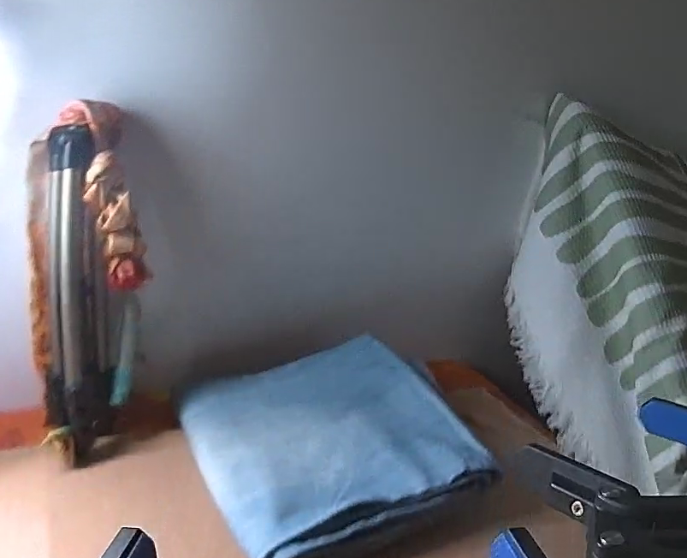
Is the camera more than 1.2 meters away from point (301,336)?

no

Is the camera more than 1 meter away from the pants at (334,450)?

no

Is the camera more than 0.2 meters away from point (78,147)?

yes

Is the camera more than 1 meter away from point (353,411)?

no

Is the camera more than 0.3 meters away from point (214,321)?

yes

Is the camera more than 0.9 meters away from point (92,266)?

no

